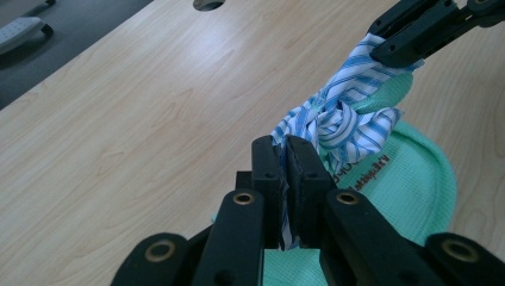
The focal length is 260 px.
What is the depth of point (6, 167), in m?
0.27
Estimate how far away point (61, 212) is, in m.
0.24
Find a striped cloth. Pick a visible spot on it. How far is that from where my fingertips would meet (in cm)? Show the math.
Where the fingertips would meet: at (274, 160), depth: about 11.4 cm
Striped cloth: at (348, 134), depth: about 13.2 cm
Forward = object depth - fingertip depth = 13.2 - 11.4 = 1.8 cm
Right of the fingertips: about 3.9 cm
Down from the fingertips: about -1.2 cm
Total distance = sqrt(forward^2 + right^2 + down^2) = sqrt(1.8^2 + 3.9^2 + (-1.2)^2) = 4.5 cm
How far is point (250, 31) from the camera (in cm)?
32.6
